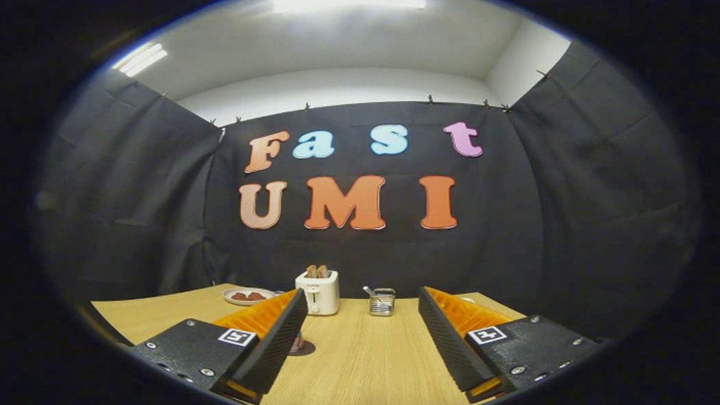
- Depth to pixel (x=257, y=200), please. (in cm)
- That's 109.0 centimeters.
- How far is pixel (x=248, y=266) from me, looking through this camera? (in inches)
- About 40.1 inches from the camera.
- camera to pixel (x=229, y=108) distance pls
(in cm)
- Maybe 150.0 centimeters.
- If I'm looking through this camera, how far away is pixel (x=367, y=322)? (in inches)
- It's about 24.5 inches away.
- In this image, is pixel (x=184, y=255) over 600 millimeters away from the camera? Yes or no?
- yes
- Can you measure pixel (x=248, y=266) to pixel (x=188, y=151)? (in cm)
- It's about 80.8 centimeters.
